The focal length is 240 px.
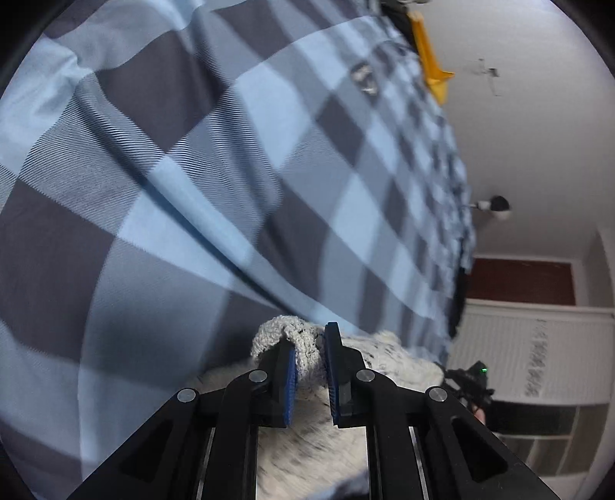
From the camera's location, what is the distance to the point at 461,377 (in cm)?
36.5

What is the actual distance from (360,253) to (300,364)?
16.2 cm

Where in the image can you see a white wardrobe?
(538,346)

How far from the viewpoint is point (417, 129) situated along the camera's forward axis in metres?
0.433

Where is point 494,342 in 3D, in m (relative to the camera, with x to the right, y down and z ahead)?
(1.552, 0.649, 1.492)

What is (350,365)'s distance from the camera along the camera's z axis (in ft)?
0.275

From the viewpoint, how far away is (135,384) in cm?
8.4

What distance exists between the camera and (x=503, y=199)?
1684 millimetres

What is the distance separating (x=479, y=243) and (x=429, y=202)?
268.6 cm

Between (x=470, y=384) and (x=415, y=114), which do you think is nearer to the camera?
(x=470, y=384)

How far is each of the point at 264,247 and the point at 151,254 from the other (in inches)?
2.70

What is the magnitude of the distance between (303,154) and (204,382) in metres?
0.172

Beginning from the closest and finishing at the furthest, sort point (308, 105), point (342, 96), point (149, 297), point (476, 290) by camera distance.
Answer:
point (149, 297), point (308, 105), point (342, 96), point (476, 290)

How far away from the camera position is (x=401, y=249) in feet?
1.098

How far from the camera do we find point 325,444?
0.110 m

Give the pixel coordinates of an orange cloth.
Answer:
[432, 65]

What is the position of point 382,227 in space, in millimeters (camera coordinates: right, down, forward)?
(87, -47, 282)

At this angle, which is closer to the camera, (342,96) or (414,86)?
(342,96)

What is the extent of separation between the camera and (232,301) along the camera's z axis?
0.131 metres
